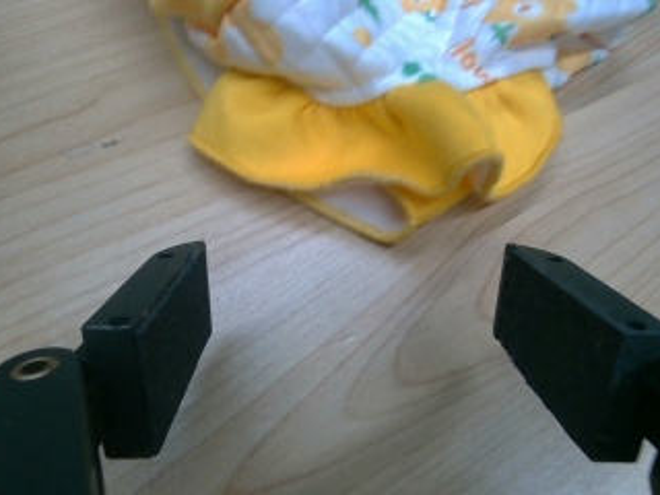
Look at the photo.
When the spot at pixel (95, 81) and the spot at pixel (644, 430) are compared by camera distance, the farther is the spot at pixel (95, 81).
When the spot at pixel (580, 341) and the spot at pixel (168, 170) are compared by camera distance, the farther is the spot at pixel (168, 170).
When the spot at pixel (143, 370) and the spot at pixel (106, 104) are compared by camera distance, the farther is the spot at pixel (106, 104).
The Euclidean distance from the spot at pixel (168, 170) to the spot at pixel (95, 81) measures 5.0 cm.
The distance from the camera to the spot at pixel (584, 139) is 16.0 cm.
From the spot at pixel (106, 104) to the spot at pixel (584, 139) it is 16.6 cm.
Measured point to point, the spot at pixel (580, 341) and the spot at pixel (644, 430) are 1.4 cm apart.
